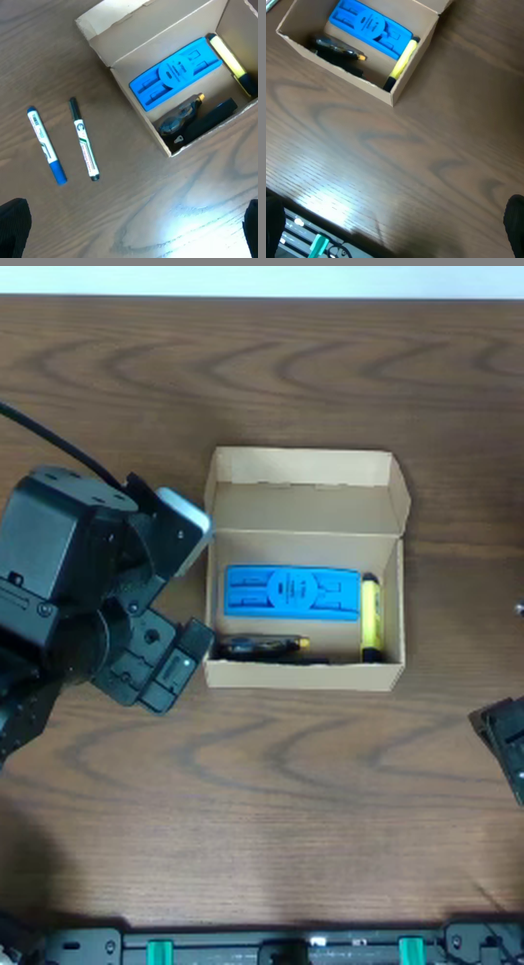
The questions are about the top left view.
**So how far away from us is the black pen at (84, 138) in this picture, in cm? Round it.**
37 centimeters

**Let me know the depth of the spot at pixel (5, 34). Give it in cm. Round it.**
43 centimeters

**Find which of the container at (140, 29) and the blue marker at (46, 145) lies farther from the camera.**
The blue marker

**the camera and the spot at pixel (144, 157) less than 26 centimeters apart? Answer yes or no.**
No

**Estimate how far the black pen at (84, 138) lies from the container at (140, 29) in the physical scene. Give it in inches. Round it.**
7 inches

